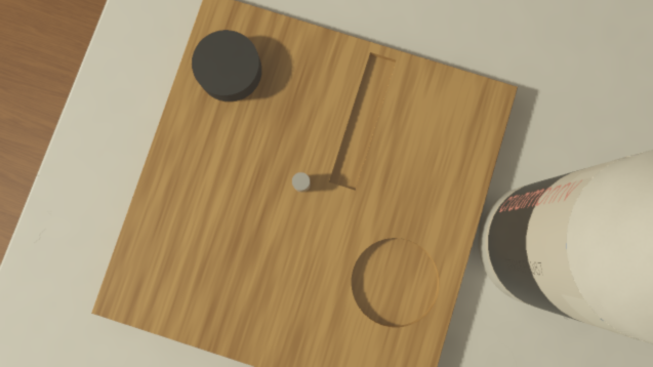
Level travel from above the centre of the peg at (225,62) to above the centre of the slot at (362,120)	8.0 centimeters
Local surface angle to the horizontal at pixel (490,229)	90 degrees
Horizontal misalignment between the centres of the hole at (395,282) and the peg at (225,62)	15.0 centimeters
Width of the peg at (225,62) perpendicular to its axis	3.6 centimeters
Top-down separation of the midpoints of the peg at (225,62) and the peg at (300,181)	7.6 centimeters
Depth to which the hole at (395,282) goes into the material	0.6 centimeters
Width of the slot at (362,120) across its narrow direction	1.5 centimeters
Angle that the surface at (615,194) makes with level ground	62 degrees
